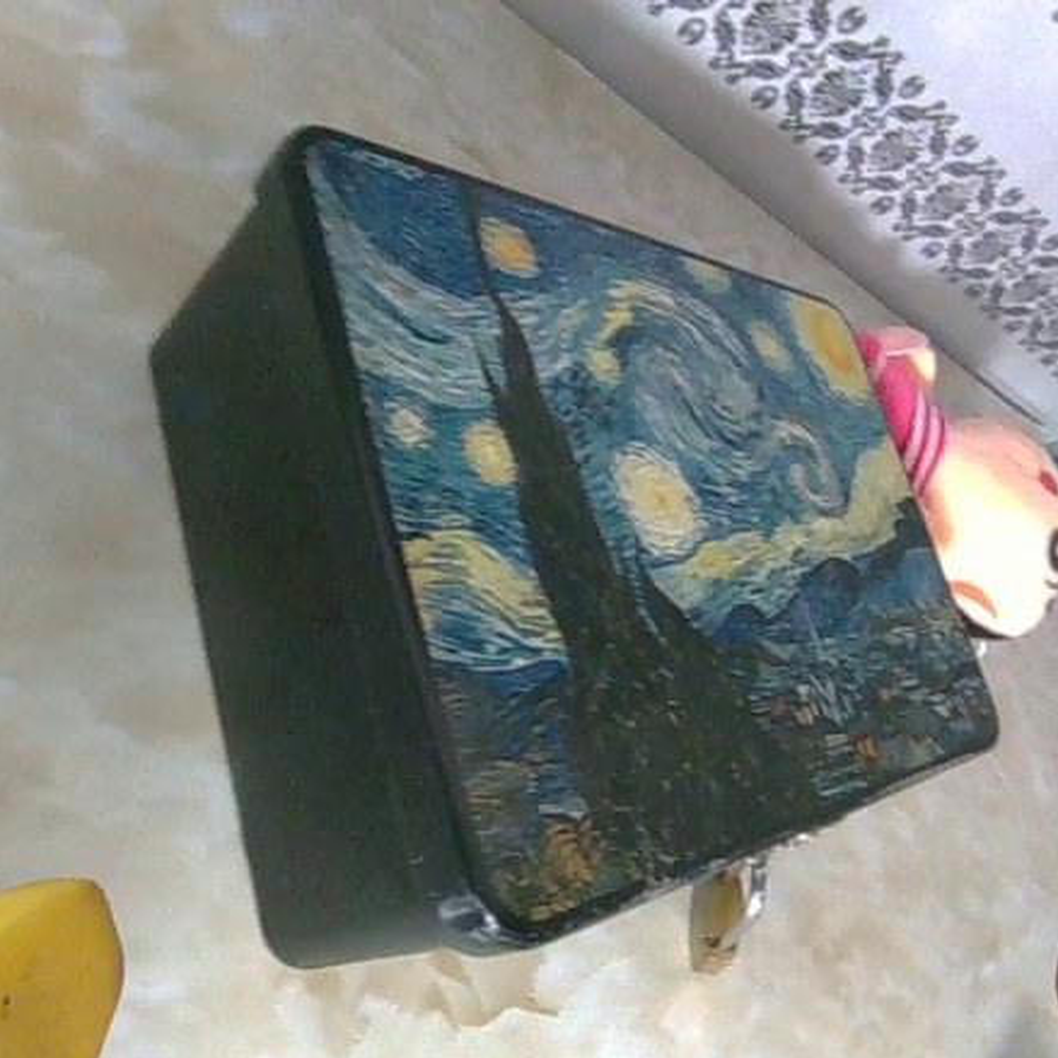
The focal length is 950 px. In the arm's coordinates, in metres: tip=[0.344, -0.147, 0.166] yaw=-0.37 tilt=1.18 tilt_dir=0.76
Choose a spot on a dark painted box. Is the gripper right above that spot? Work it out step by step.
Dark painted box: at (578, 617)
Spot straight below the gripper: (53, 1030)
Offset right in the picture ≈ 0.058 m
Offset up in the picture ≈ 0.083 m
Picture right, in the arm's axes = (cos(yaw), sin(yaw)) = (cos(-0.37), sin(-0.37)) = (0.932, -0.362)
Picture up, in the arm's axes = (-sin(yaw), cos(yaw)) = (0.362, 0.932)
Move = offset right * picture right + offset up * picture up = 0.058 * (0.932, -0.362) + 0.083 * (0.362, 0.932) = (0.084, 0.056) m
Goal = tip + move = (0.344, -0.147) + (0.084, 0.056) = (0.428, -0.091) m
Distance to move = sqrt(0.084^2 + 0.056^2) = 0.101 m
Lined up (within 0.02 m)? 0.101 >= 0.02, so no
